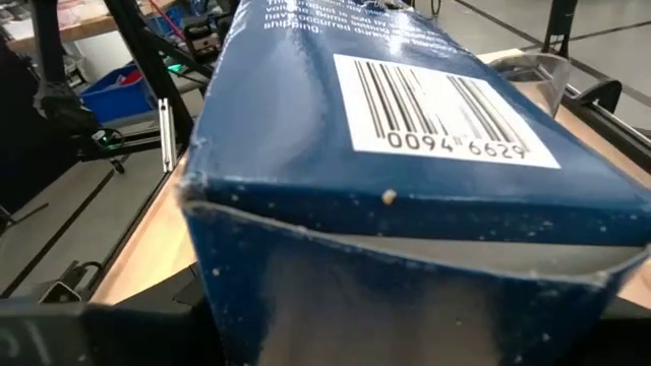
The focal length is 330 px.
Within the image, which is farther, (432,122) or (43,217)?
(43,217)

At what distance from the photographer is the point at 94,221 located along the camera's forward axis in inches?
92.11

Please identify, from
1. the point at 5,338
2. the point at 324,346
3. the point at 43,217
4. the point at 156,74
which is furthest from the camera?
the point at 43,217

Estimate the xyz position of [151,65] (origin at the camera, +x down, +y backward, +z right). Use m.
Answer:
(-0.241, -0.664, -0.361)

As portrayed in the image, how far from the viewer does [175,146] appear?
2.367ft

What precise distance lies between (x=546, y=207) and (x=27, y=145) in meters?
3.724

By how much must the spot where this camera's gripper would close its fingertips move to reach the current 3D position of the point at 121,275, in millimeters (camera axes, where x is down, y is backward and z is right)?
(112, -361, -309)

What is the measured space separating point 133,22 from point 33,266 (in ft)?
7.354

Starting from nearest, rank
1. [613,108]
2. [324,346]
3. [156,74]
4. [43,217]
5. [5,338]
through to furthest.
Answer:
1. [5,338]
2. [324,346]
3. [613,108]
4. [156,74]
5. [43,217]

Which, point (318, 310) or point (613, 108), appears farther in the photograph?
point (613, 108)

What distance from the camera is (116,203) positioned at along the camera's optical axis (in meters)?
2.473

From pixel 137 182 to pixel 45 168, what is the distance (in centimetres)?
99.8

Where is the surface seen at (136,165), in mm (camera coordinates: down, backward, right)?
(-172, -2939, -1722)

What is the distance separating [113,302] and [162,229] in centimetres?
13.2

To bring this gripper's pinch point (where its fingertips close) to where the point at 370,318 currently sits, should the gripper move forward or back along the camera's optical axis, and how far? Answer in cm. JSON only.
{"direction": "back", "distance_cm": 5.7}

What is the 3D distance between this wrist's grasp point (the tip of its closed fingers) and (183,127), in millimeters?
755

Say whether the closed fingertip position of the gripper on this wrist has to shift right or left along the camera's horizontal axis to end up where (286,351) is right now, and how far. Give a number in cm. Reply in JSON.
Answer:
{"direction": "left", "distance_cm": 1.8}

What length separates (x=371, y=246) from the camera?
0.156 ft

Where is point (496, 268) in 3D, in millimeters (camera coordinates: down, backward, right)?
(12, -48, 24)

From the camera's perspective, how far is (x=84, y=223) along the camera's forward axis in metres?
2.340

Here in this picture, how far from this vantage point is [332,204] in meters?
0.047

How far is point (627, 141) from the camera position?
45.6 centimetres

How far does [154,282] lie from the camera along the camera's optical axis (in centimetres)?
44.7

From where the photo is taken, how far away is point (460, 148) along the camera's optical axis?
0.058 meters

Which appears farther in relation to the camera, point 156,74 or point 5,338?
point 156,74

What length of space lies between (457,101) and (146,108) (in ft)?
9.877

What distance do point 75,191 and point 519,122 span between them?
346.5 cm
